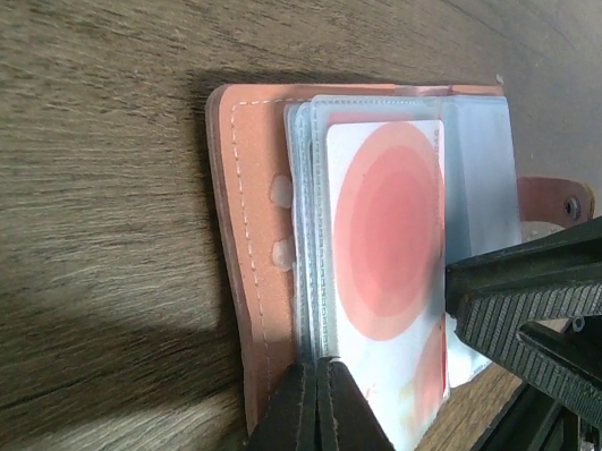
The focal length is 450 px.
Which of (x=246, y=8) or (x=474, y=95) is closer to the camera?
(x=246, y=8)

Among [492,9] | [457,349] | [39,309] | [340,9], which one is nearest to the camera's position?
[39,309]

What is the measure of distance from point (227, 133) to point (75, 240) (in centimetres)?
3.0

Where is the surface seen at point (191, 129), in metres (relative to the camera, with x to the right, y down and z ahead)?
(-0.020, -0.017, 0.080)

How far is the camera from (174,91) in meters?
0.077

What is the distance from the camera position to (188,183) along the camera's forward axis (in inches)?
3.13

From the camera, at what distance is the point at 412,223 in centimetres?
11.3

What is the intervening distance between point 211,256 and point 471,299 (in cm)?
7.4

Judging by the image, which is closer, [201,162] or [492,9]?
[201,162]

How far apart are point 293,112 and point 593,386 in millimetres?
106

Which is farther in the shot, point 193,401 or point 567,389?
point 567,389

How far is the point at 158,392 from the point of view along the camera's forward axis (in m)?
0.076

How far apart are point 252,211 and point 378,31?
72 millimetres

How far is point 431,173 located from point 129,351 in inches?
3.40

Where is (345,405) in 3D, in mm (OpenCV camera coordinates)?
(7, 29, 71)

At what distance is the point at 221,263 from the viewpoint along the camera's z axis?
85 millimetres

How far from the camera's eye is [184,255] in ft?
0.260

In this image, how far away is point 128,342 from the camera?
72mm

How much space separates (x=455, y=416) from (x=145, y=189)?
154mm

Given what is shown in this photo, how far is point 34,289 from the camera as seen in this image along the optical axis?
6.2 cm

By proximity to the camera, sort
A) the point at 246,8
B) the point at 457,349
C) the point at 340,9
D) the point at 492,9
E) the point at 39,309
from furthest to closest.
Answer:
the point at 492,9
the point at 457,349
the point at 340,9
the point at 246,8
the point at 39,309

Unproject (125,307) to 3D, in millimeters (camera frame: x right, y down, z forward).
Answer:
(-28, 13, 72)

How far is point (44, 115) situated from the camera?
6.2cm
